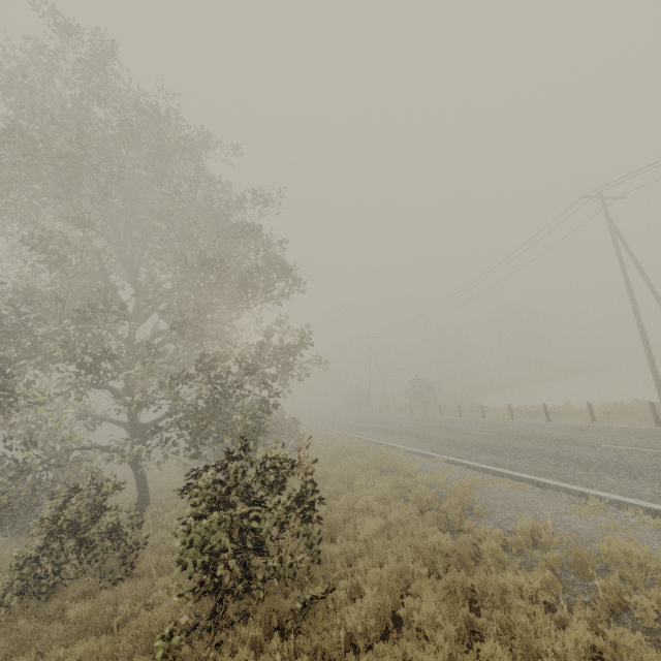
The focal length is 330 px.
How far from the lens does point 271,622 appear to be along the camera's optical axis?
566 cm

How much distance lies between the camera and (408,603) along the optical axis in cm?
552

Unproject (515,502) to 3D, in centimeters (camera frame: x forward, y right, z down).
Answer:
(887, 497, 461)

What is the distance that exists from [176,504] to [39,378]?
892cm

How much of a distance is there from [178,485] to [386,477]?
11.7 meters

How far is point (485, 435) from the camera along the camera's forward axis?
54.0 feet

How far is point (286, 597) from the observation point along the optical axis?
657 centimetres

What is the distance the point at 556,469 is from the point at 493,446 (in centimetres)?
398

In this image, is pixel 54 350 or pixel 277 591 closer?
pixel 277 591

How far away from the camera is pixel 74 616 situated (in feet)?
21.3

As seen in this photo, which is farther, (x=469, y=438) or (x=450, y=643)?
(x=469, y=438)

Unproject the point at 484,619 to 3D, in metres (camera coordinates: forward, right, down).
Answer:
(4.96, 2.32, 4.33)

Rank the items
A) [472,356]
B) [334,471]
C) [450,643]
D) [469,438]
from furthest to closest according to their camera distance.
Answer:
[472,356] → [469,438] → [334,471] → [450,643]

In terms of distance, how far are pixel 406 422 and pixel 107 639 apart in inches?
887

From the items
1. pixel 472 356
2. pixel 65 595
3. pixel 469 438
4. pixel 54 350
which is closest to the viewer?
pixel 65 595

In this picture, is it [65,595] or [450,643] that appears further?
[65,595]

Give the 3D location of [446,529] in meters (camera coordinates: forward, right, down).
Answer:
(8.23, 2.89, 4.95)

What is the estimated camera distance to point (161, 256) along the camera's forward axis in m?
15.4

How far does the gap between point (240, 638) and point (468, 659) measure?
372 centimetres

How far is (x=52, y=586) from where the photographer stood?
25.9 feet

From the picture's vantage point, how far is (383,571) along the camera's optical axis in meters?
6.04

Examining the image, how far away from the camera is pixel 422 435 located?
1966 cm
